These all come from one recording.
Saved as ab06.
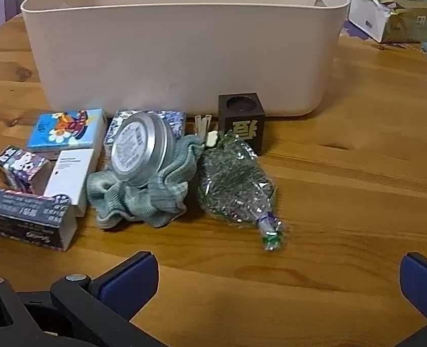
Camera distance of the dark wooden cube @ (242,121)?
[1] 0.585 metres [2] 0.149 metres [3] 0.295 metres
[3]

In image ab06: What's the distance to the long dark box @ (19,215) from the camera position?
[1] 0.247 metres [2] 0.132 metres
[1]

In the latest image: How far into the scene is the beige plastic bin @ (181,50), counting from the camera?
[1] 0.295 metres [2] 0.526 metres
[1]

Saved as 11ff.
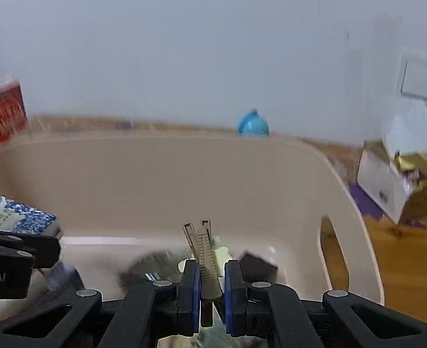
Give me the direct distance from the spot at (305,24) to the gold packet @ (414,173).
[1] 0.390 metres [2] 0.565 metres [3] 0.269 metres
[3]

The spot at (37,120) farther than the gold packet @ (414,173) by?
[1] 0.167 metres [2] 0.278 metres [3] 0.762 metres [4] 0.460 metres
[2]

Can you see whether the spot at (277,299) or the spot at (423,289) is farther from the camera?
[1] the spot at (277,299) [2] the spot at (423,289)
[2]

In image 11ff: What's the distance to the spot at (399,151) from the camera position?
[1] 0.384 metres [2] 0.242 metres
[1]

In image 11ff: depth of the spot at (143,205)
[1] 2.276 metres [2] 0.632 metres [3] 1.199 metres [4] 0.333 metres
[4]

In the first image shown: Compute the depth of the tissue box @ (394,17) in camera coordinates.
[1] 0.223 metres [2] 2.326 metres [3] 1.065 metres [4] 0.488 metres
[4]

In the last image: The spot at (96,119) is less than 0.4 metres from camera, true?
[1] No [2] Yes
[1]

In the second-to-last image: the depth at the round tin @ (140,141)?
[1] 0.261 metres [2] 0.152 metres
[1]

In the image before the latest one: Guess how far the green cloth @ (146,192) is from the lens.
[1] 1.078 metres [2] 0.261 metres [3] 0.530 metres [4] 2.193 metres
[2]

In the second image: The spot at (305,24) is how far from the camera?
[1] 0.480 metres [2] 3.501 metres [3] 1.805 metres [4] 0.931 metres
[1]

